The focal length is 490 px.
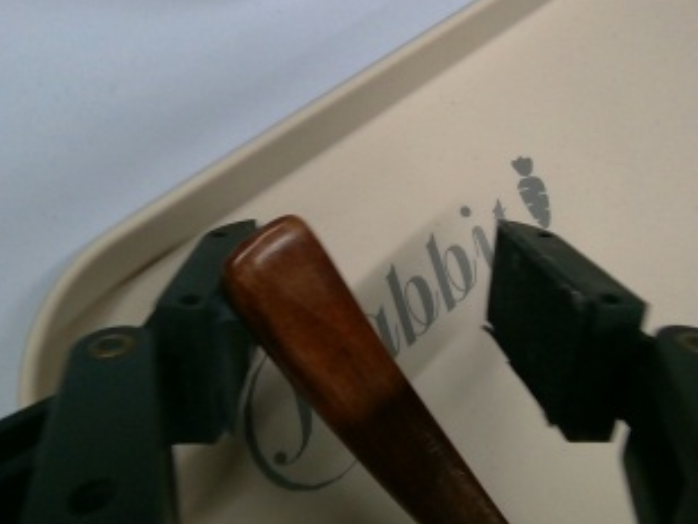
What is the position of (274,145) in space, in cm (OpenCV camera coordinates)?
(-1.6, -2.5, 10.7)

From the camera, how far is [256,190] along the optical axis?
4.40 inches

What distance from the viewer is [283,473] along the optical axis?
0.10 meters

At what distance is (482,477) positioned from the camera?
0.11 metres

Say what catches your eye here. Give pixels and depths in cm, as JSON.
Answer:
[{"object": "wooden spoon", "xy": [351, 371], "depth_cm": 8.0}]

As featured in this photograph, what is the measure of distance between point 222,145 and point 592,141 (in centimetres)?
10.2

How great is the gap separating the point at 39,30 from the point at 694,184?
18.1cm

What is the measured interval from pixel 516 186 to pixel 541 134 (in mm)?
19

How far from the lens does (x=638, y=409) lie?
0.228ft

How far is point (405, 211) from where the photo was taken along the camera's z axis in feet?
0.40

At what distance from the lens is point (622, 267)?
13.2 cm

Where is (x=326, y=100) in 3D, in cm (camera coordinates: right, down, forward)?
(-0.5, -3.6, 11.0)

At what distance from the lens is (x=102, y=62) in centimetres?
11.5

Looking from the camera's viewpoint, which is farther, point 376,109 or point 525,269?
point 376,109

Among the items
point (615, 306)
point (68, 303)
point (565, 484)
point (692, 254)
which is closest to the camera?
point (615, 306)

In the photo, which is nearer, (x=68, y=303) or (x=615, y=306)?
(x=615, y=306)

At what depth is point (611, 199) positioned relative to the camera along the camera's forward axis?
13.6 centimetres
